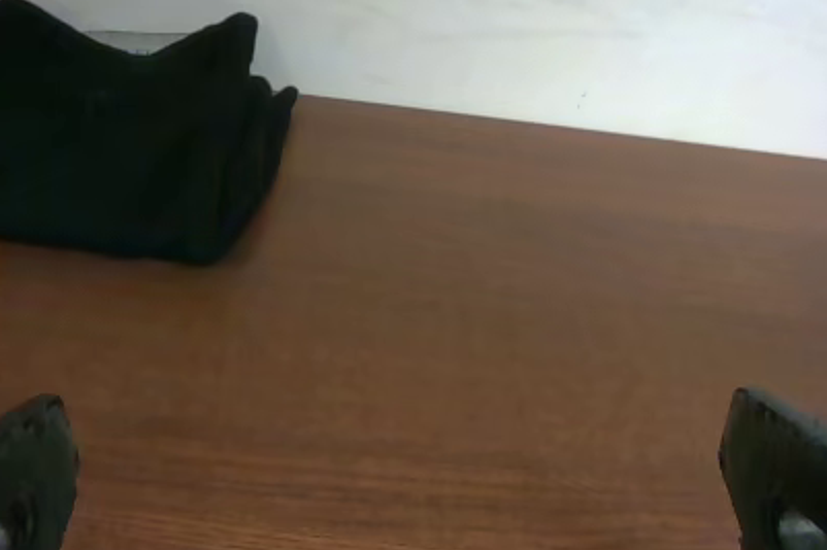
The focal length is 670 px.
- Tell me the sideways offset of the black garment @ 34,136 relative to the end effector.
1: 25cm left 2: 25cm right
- 1
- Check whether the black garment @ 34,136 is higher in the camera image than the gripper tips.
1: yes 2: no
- 1
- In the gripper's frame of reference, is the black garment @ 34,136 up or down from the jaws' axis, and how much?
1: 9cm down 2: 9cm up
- 1
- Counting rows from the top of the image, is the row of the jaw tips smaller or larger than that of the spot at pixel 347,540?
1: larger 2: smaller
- 2
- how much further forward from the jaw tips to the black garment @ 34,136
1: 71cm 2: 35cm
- 2
